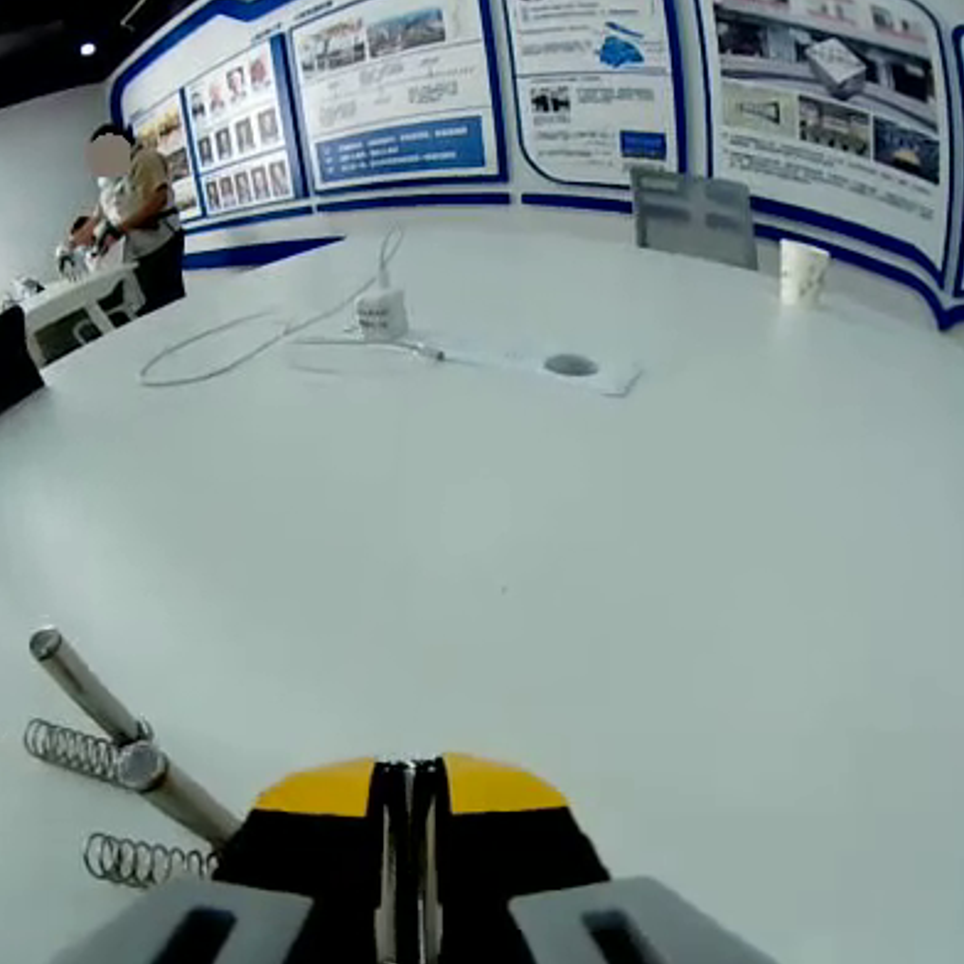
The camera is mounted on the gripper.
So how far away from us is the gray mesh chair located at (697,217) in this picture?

126.3 cm

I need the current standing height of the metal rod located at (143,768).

5.8 cm

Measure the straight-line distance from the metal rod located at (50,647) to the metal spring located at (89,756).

5.9 cm

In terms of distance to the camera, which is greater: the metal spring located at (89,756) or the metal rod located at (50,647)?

the metal spring

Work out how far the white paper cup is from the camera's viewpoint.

45.8 cm

